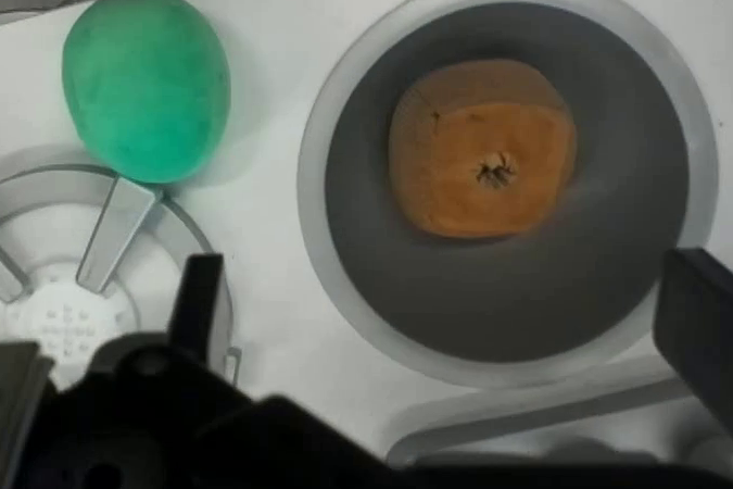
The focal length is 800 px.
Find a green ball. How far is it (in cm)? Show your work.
Pixel: (146, 77)
Opposite edges: (69, 106), (227, 67)
Size in pixels = sqrt((227 - 69)**2 + (106 - 67)**2) = 163 px
Physical size ~ 5.5 cm
Depth = focal length * physical size / size in pixels = 800 * 5.5 / 163 = 27.0 cm
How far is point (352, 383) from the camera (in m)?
0.34
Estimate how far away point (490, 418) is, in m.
0.34
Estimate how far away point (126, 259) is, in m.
0.32
